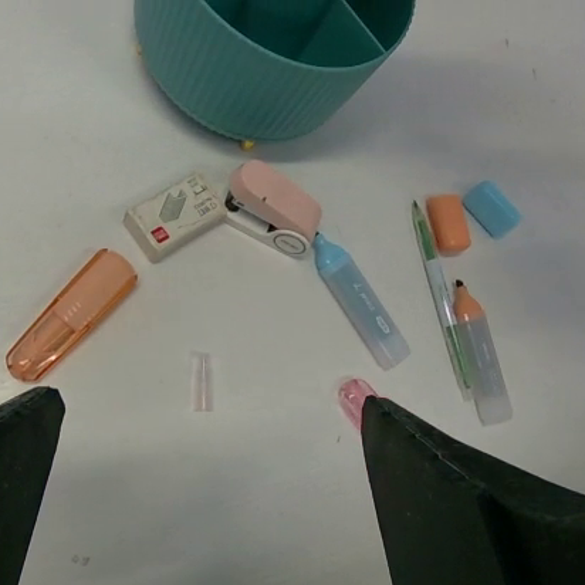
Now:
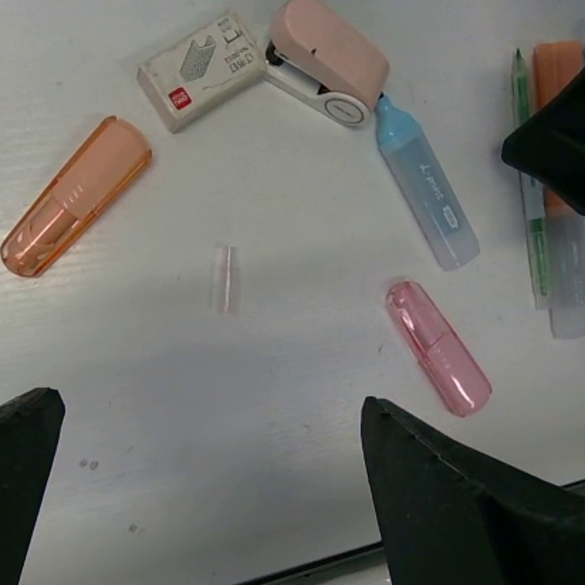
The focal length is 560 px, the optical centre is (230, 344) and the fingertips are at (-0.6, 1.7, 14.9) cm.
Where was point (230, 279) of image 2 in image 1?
[205, 381]
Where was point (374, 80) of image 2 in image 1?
[311, 220]
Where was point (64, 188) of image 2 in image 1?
[64, 305]
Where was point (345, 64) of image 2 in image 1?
[289, 208]
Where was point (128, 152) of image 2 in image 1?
[118, 276]
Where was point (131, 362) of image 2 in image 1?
[119, 459]
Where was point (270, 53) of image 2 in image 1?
[228, 202]
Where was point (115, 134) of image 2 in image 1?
[108, 261]
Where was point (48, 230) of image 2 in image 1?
[50, 340]
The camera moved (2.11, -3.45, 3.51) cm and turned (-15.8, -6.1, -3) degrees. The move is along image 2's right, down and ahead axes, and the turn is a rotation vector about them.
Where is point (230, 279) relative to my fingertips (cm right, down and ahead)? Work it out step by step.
Match in image 1: (205, 381)
Lens distortion: small
With the camera's turn undone = (205, 381) rotated by (15.8, 6.1, 3) degrees = (267, 225)
Disparity in y = 225 − 279 = -54 px
Pixels from centre = 225 − 344 = -119 px
Depth = (focal length × move down − pixels from centre × move ahead) / disparity = (560 × (-3.45) − (-119) × 3.51) / (-54) = (-1932 − (-417.69)) / (-54) = -1514.31 / (-54) = 28.0 cm
Right of the camera = (x − centre x) × depth / focal length = (230 − 230) × 28.0 / 560 = 0.0 cm
Down from the camera = (y − centre y) × depth / focal length = (279 − 344) × 28.0 / 560 = -3.2 cm
From the fingertips = (right, down, depth) − fingertips = (0.0, -3.2, 28.0) − (-0.6, 1.7, 14.9) = (0.6, -4.9, 13.1) cm
Between the fingers? no
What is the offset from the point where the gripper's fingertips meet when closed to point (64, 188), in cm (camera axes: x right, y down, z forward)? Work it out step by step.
Match in image 1: (64, 305)
Lens distortion: small
With the camera's turn undone = (64, 305) rotated by (15.8, 6.1, 3) degrees = (126, 138)
Disparity in x = 126 − 64 = 62 px
Pixels from centre = 126 − 230 = -104 px
Depth = (focal length × move right − pixels from centre × move ahead) / disparity = (560 × 2.11 − (-104) × 3.51) / 62 = (1181.6 − (-365.04)) / 62 = 1546.64 / 62 = 24.9 cm
Right of the camera = (x − centre x) × depth / focal length = (64 − 230) × 24.9 / 560 = -7.4 cm
Down from the camera = (y − centre y) × depth / focal length = (188 − 344) × 24.9 / 560 = -6.9 cm
From the fingertips = (right, down, depth) − fingertips = (-7.4, -6.9, 24.9) − (-0.6, 1.7, 14.9) = (-6.8, -8.6, 10.0) cm
Between the fingers? no
